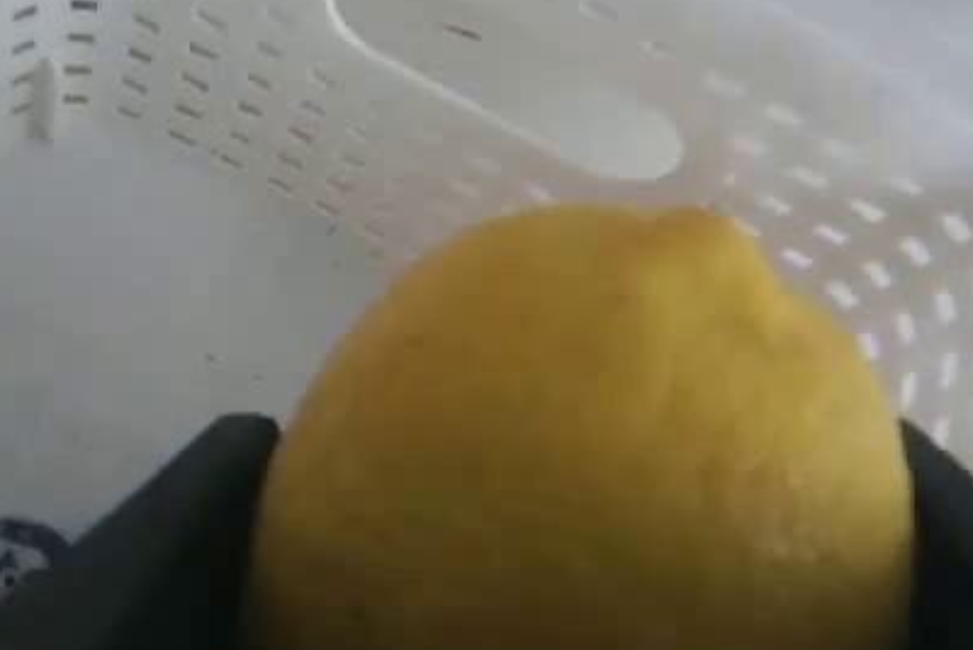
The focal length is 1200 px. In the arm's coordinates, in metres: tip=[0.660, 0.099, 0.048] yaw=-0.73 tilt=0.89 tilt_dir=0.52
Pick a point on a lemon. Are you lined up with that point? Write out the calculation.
Lemon: pixel (585, 512)
Where the gripper would land if lowered vertically: (569, 507)
Offset right in the image ≈ -0.015 m
Offset up in the image ≈ -0.009 m
Image right, in the arm's axes = (cos(yaw), sin(yaw)) = (cos(-0.73), sin(-0.73)) = (0.745, -0.667)
Image up, in the arm's axes = (-sin(yaw), cos(yaw)) = (0.667, 0.745)
Move = offset right × image right + offset up × image up = -0.015 × (0.745, -0.667) + (-0.009) × (0.667, 0.745) = (-0.017, 0.003) m
New position = tip + move = (0.660, 0.099) + (-0.017, 0.003) = (0.643, 0.102) m
Distance to move = √((-0.017)² + 0.003²) = 0.017 m
Lined up (within 0.02 m)? 0.017 < 0.02, so yes
